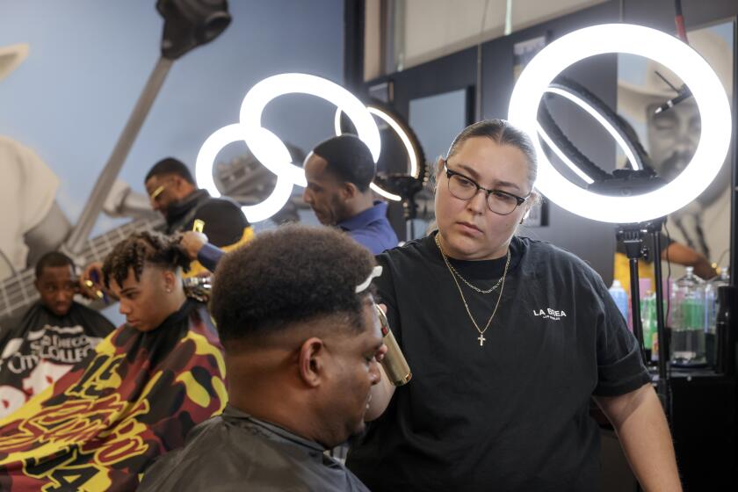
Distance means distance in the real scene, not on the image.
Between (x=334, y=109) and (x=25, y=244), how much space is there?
7.69 ft

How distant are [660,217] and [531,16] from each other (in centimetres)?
231

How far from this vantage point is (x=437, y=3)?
483cm

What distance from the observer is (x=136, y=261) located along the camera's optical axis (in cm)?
291

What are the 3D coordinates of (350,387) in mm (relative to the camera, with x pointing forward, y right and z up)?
(1089, -26, -192)

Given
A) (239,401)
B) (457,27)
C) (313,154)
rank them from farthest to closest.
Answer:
(457,27), (313,154), (239,401)

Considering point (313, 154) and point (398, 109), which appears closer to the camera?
point (313, 154)

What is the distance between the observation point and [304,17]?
591cm

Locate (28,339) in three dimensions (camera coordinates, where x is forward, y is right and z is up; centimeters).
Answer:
(474, -200, -55)

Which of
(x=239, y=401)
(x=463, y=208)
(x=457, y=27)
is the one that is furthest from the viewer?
(x=457, y=27)

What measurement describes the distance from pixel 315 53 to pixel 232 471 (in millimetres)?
5254

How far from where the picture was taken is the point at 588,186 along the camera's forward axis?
1.90 m

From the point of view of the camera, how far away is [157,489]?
107 cm

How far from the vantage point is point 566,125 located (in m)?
3.43

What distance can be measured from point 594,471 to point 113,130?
4539mm

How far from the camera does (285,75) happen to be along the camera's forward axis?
3086 millimetres

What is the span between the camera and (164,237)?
301 cm

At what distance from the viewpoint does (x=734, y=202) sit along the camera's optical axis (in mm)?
2742

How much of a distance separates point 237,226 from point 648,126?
1609 millimetres

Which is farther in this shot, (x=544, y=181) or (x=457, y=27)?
(x=457, y=27)

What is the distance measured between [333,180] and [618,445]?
1.25m

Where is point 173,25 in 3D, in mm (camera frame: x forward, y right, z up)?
(5555, -1347, 1522)

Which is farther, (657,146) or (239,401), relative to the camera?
(657,146)
